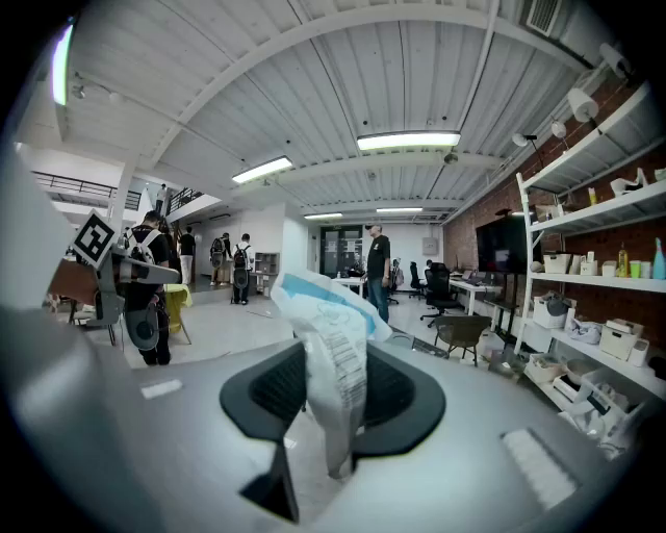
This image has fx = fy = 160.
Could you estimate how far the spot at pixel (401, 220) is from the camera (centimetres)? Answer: 505.0 centimetres
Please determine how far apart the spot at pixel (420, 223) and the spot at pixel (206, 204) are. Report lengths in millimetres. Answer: 6996 millimetres
